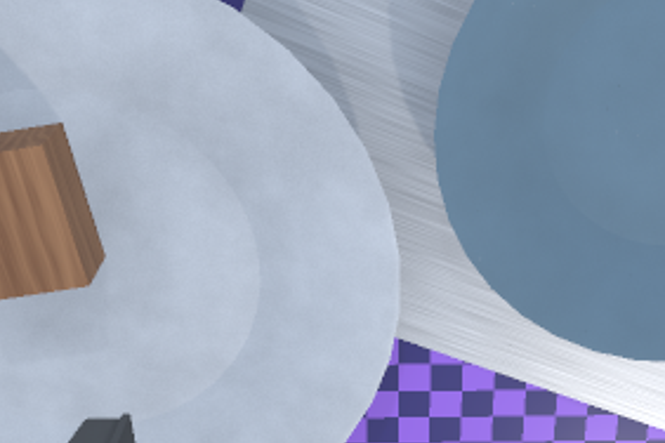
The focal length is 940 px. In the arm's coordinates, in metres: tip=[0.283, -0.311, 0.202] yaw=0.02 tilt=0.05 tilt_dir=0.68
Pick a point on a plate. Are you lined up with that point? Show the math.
Plate: pixel (180, 199)
Spot straight below the gripper: (391, 33)
Gap right in the picture ≈ -0.083 m
Gap up in the picture ≈ -0.062 m
Picture right, in the arm's axes = (cos(yaw), sin(yaw)) = (cos(0.02), sin(0.02)) = (1.000, 0.020)
Picture up, in the arm's axes = (-sin(yaw), cos(yaw)) = (-0.020, 1.000)
Move = gap right * picture right + gap up * picture up = -0.083 * (1.000, 0.020) + (-0.062) * (-0.020, 1.000) = (-0.082, -0.064) m
Target = tip + move = (0.283, -0.311) + (-0.082, -0.064) = (0.201, -0.375) m
Length of the move = sqrt((-0.082)^2 + (-0.064)^2) = 0.104 m
Lined up (within 0.02 m)? 0.104 >= 0.02, so no
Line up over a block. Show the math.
Block: pixel (20, 210)
Spot straight below the gripper: (391, 33)
Gap right in the picture ≈ -0.136 m
Gap up in the picture ≈ -0.054 m
Picture right, in the arm's axes = (cos(yaw), sin(yaw)) = (cos(0.02), sin(0.02)) = (1.000, 0.020)
Picture up, in the arm's axes = (-sin(yaw), cos(yaw)) = (-0.020, 1.000)
Move = gap right * picture right + gap up * picture up = -0.136 * (1.000, 0.020) + (-0.054) * (-0.020, 1.000) = (-0.135, -0.057) m
Target = tip + move = (0.283, -0.311) + (-0.135, -0.057) = (0.148, -0.368) m
Length of the move = sqrt((-0.135)^2 + (-0.057)^2) = 0.147 m
Lined up to begin with (within 0.02 m)? 0.147 >= 0.02, so no
